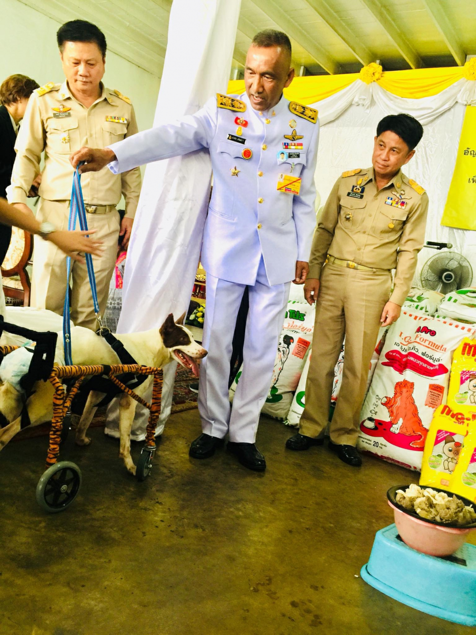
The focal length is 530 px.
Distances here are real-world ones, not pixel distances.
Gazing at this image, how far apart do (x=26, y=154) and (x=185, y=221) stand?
78 cm

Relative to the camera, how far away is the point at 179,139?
2.21m

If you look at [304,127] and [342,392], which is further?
[342,392]

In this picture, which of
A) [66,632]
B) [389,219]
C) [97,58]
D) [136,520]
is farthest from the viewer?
[389,219]

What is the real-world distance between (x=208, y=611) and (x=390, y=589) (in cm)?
62

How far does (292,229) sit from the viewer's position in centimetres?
248

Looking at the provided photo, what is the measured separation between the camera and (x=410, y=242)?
2.85 metres

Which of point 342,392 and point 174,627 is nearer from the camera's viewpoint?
point 174,627

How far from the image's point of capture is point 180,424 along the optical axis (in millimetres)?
2889

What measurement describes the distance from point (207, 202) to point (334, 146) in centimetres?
447

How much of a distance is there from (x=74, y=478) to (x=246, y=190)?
1.37m

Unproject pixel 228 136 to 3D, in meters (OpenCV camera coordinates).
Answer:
(-0.04, -0.78, 2.28)

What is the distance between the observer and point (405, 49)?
5.94 metres

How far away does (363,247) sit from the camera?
2.85m

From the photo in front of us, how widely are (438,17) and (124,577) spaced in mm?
5641

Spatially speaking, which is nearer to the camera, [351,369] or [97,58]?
[97,58]

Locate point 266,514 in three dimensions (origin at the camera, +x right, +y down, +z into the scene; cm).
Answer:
(11, 76, 203)

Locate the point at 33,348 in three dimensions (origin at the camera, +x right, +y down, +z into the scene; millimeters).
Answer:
(-640, 96, 1649)

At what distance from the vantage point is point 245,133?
7.55 ft

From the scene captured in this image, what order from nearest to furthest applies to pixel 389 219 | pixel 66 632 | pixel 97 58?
pixel 66 632 < pixel 97 58 < pixel 389 219

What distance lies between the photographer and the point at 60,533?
1606mm

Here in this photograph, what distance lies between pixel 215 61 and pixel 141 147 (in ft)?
2.04

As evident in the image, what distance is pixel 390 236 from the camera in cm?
286
